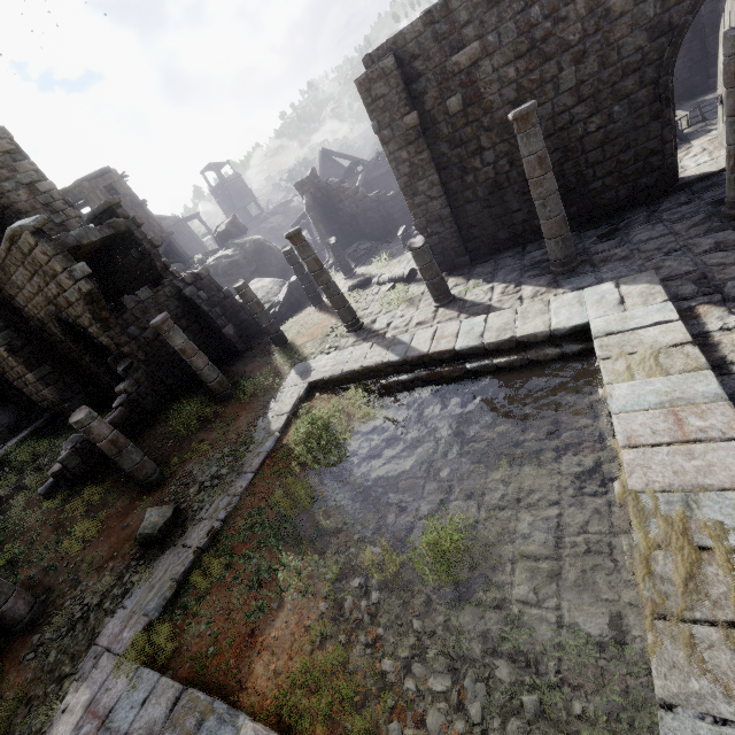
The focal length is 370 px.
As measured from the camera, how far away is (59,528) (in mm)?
9516

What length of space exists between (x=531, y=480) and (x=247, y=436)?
757 cm

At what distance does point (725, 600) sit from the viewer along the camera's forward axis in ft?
10.5

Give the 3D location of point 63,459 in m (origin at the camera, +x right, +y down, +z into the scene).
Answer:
(-8.64, 2.63, 10.45)

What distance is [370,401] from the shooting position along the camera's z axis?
9.70 metres

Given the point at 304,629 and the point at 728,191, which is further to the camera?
the point at 728,191

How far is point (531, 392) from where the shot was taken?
7156mm

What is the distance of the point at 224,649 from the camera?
5.70 m

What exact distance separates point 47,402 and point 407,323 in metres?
15.8

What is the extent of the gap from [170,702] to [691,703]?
598cm

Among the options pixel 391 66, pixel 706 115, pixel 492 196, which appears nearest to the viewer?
pixel 391 66

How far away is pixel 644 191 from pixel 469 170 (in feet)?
16.2

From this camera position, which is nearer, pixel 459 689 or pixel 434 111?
pixel 459 689

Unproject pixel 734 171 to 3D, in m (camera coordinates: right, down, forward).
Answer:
(7.37, -3.93, 7.38)

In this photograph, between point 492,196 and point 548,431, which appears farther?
point 492,196

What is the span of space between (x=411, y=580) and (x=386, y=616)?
0.57m

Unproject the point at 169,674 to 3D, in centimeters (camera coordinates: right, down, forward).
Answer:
(-308, 478, 572)

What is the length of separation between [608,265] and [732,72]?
145 inches

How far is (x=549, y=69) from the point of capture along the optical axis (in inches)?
374

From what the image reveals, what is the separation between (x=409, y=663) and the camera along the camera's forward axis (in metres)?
4.46

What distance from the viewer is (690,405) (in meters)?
4.68

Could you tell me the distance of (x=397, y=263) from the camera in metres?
17.7

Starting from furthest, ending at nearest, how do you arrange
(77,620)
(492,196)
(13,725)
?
(492,196)
(77,620)
(13,725)
